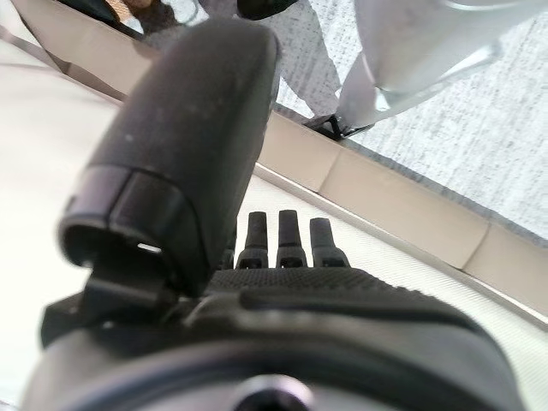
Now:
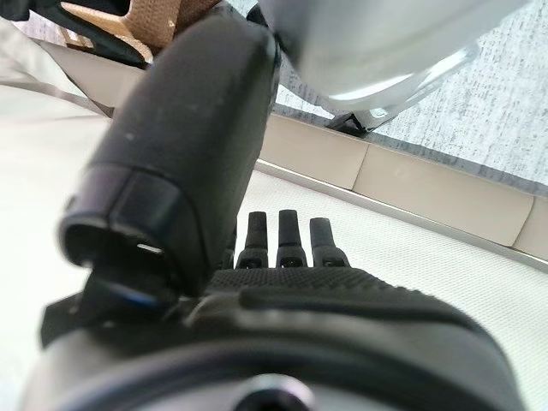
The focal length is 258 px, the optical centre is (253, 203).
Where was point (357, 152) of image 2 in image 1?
[330, 155]
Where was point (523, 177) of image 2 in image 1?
[480, 204]
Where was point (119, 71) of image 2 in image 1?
[84, 24]
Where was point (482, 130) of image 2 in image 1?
[450, 153]
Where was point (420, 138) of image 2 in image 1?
[392, 151]
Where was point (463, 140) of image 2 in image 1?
[431, 160]
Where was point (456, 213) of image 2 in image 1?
[415, 230]
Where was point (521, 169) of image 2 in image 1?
[480, 195]
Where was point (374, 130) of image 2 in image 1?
[350, 137]
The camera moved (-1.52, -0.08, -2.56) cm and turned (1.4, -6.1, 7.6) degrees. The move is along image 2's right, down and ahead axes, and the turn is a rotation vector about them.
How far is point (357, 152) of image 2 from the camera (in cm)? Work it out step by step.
In image 1: (330, 155)
Lens distortion: small
Without the rotation = (330, 155) rotated by (-1.4, 6.1, -7.6) degrees = (354, 148)
Parallax in y = 148 - 152 = -4 px, too small to triangulate
Estimated depth: about 39.8 cm
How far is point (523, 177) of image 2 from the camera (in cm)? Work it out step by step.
In image 1: (480, 204)
Lens distortion: small
Without the rotation = (480, 204) rotated by (-1.4, 6.1, -7.6) degrees = (532, 175)
Parallax in x = 532 - 523 = 9 px, too small to triangulate
Estimated depth: about 52.3 cm
